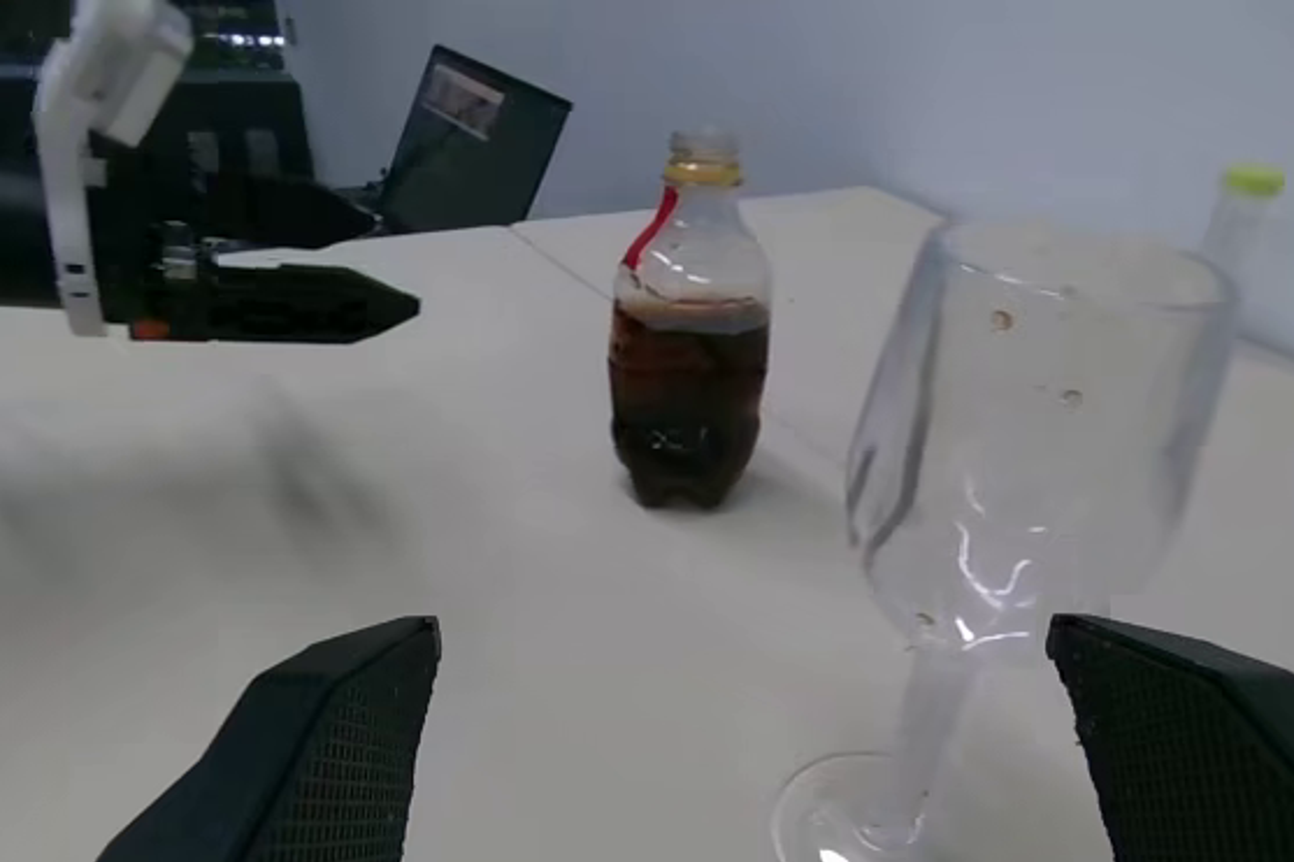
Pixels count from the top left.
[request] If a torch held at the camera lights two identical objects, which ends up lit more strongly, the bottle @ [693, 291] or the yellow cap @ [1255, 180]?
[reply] the bottle
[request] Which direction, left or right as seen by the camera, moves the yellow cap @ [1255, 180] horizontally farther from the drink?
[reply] right
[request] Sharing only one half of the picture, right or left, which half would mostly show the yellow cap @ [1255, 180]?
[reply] right
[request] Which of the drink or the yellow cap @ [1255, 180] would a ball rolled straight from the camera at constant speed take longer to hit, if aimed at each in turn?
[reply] the yellow cap
